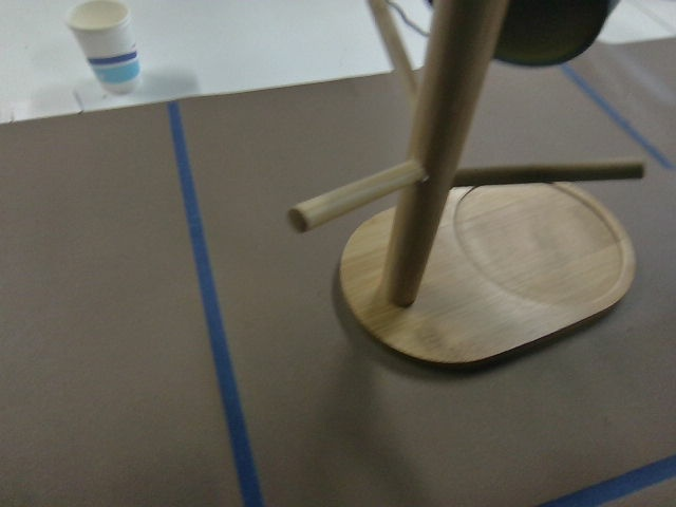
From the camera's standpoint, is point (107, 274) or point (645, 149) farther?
point (645, 149)

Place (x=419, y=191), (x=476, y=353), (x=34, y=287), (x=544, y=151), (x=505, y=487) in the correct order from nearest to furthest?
(x=419, y=191) < (x=505, y=487) < (x=476, y=353) < (x=34, y=287) < (x=544, y=151)

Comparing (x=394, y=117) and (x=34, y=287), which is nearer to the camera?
(x=34, y=287)

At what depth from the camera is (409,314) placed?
1.012 ft

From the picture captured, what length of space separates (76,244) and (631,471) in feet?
1.22

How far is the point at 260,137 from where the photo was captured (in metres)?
0.42

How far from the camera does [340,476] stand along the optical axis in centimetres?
25.8

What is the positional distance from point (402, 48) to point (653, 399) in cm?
25.1

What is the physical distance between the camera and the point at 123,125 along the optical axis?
42.0 centimetres

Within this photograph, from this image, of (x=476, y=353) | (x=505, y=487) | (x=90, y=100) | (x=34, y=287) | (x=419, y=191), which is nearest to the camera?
(x=419, y=191)

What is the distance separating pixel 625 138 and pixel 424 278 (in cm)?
26.9

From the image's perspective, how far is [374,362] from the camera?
0.980 ft

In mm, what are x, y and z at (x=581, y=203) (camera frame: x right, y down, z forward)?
(188, -41, 379)

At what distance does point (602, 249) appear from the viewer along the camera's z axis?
1.156 ft

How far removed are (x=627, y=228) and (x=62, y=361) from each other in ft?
1.32

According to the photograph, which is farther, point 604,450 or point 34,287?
point 34,287

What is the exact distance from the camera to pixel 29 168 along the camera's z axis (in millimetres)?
383

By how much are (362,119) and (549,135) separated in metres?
0.17

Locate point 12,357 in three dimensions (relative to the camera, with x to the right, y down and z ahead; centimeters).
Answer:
(-19.3, 6.0, 28.9)

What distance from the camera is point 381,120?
442 mm

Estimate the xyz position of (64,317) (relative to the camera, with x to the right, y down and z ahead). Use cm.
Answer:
(-17.1, 3.8, 30.7)

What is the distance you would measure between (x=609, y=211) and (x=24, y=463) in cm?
42.5

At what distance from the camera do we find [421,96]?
0.657 feet
